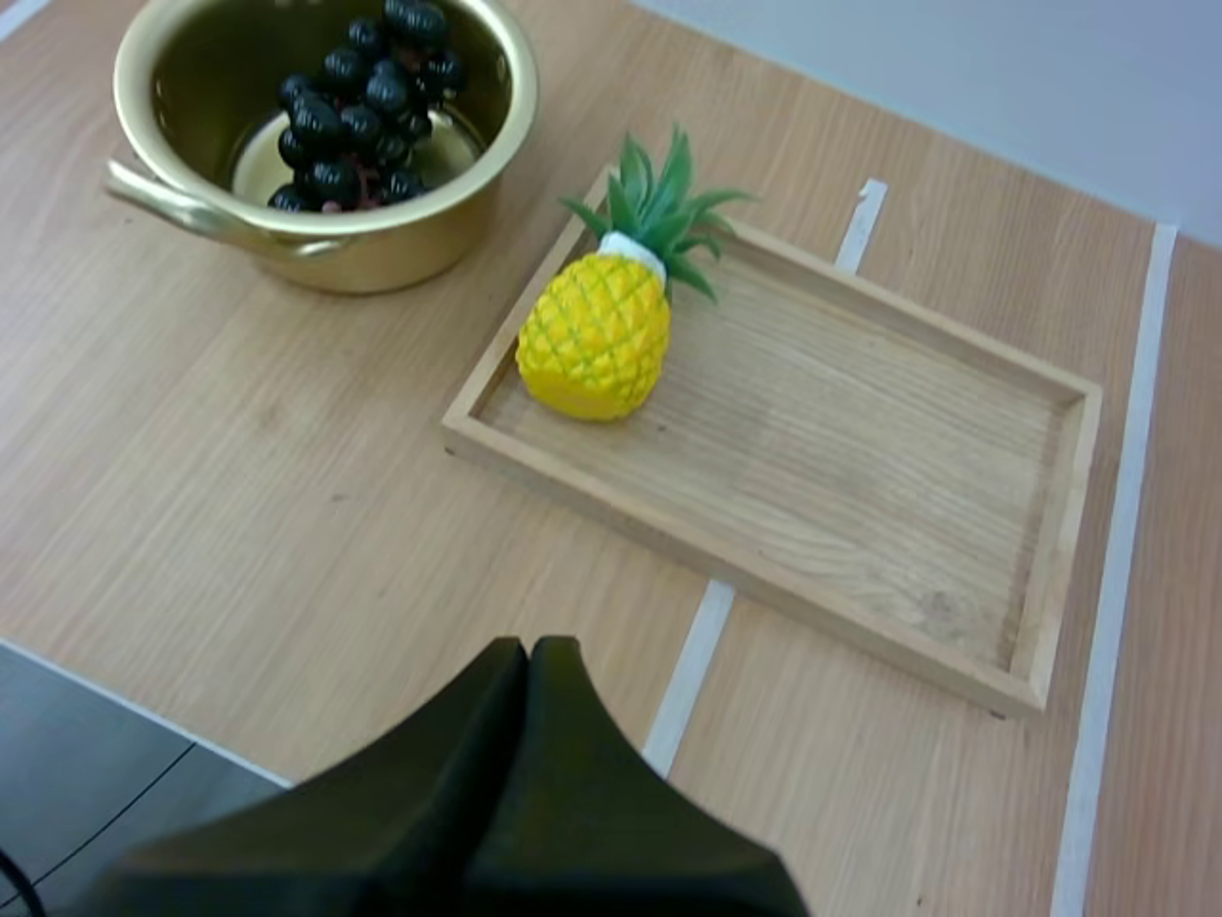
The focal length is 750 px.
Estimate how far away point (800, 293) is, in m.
0.36
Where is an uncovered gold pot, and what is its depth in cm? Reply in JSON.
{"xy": [201, 65], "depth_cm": 32.6}
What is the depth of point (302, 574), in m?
0.29
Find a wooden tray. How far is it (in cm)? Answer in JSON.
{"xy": [837, 449], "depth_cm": 33.5}
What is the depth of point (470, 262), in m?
0.36
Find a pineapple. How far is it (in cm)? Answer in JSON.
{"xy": [596, 333], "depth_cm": 27.6}
